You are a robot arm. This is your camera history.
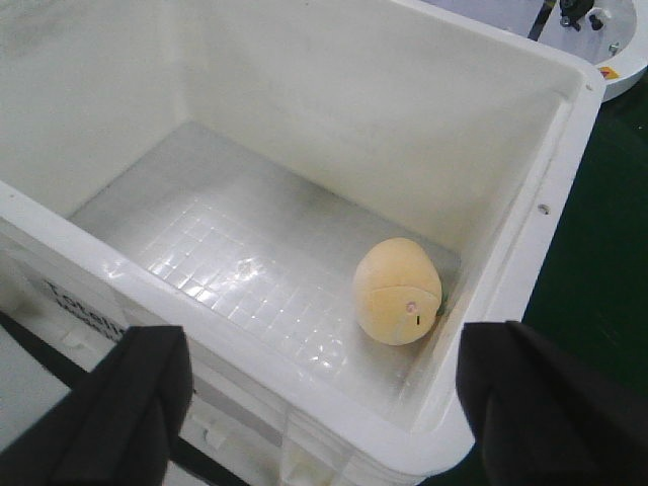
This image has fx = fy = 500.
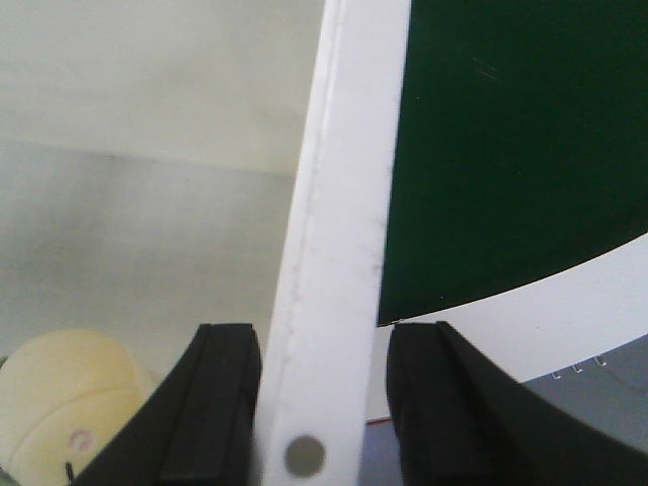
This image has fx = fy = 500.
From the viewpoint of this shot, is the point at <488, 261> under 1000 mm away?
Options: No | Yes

Yes

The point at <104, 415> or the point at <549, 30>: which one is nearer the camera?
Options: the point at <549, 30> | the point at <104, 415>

the point at <104, 415>

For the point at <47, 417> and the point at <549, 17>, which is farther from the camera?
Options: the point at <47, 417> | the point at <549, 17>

the point at <549, 17>

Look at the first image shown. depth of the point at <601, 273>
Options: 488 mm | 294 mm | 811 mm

488 mm

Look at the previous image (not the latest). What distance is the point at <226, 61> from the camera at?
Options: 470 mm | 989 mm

470 mm

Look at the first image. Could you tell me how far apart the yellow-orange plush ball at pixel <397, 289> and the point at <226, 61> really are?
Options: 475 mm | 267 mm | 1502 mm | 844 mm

267 mm

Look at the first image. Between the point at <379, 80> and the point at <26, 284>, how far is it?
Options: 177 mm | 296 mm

296 mm

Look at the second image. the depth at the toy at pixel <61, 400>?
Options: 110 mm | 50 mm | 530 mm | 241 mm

241 mm

